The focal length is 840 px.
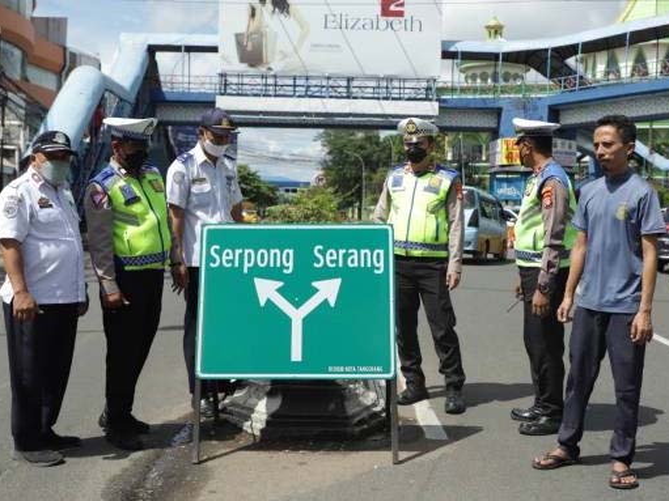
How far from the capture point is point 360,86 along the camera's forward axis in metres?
40.5

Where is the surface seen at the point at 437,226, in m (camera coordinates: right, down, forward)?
(0.73, -0.17, 5.97)

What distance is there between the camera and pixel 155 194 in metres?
5.23

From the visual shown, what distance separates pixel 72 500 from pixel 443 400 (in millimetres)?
2996

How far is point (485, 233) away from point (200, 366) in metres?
17.4

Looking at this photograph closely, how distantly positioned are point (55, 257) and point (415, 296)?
2.57m

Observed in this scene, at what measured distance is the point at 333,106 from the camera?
39846mm

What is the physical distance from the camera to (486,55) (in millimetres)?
44798

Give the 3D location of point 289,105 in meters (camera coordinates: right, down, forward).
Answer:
(-2.11, -6.88, 39.88)

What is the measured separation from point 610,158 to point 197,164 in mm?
2696

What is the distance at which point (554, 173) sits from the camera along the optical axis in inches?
209

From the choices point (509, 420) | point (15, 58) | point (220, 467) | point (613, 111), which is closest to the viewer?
point (220, 467)

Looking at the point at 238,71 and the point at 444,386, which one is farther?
the point at 238,71

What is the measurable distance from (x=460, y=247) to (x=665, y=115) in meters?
33.0

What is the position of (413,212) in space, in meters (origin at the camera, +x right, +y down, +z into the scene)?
(0.56, -0.27, 6.01)

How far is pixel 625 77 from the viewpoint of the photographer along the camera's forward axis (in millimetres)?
37172

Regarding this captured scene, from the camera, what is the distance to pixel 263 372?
15.9 ft

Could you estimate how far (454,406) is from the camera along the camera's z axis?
5941 mm

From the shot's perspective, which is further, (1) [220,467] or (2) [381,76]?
(2) [381,76]

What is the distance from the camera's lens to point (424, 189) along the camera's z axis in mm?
5997

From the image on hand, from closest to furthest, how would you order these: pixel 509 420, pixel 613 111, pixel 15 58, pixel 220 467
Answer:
pixel 220 467 → pixel 509 420 → pixel 613 111 → pixel 15 58

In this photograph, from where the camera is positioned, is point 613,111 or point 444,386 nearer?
point 444,386

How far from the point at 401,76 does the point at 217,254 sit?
36.6 m
